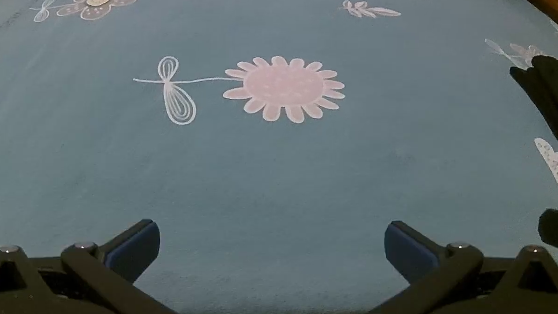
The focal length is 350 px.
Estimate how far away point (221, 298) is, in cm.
23.7
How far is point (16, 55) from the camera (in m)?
0.458
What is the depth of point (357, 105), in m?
0.403
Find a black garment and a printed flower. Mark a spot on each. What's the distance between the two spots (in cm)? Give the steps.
Black garment: pixel (554, 91), depth ≈ 40.2 cm
Printed flower: pixel (300, 88), depth ≈ 42.0 cm
Difference across the image ≈ 40.4 cm
Depth difference = 42.0 − 40.2 = 1.8 cm
Straight-line distance = √(difference across the image² + depth difference²) = √(40.4² + 1.8²) = 40.4 cm
